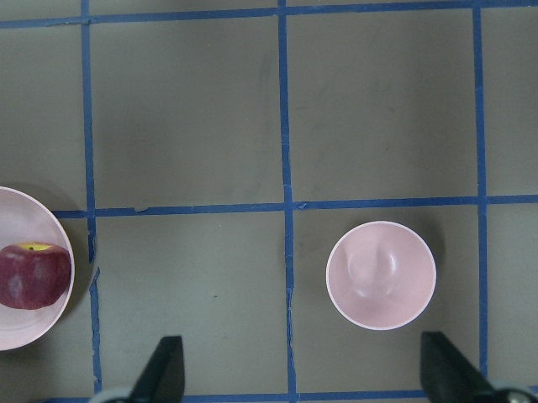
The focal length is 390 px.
The left/right displacement of the apple relative to the tool tip is 26 cm to the left.
To be level with the apple, the gripper must still advance 24 cm.
